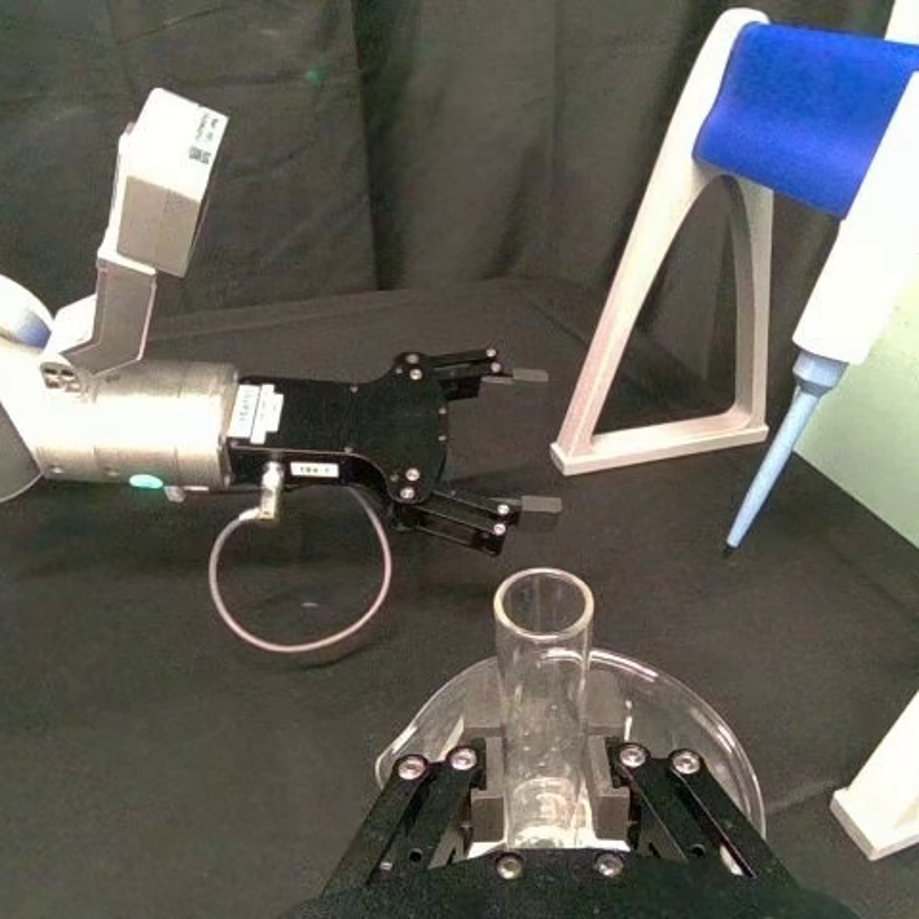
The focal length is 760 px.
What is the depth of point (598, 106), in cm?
70.8
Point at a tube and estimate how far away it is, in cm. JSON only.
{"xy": [542, 604], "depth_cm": 14.3}
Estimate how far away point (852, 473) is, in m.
0.872
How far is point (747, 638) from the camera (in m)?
0.402
